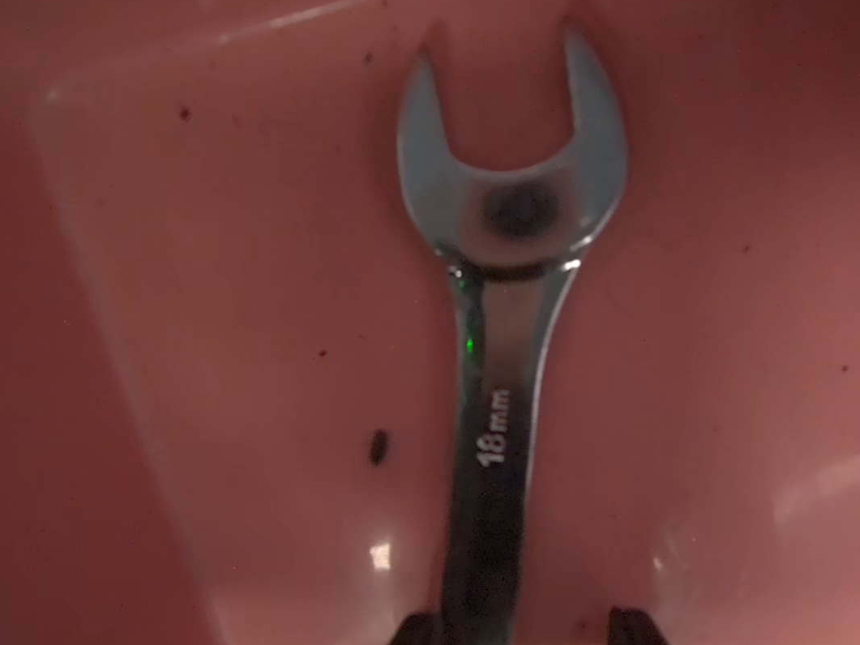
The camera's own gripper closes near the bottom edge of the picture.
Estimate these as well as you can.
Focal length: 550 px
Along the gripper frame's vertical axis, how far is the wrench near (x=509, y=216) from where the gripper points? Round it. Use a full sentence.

For the arm to point straight at the wrench near (x=509, y=216), its up/down shift in the gripper's own frame is 0.06 m up.

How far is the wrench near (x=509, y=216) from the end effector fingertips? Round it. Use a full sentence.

The distance separating the wrench near (x=509, y=216) from the fingertips is 0.07 m.

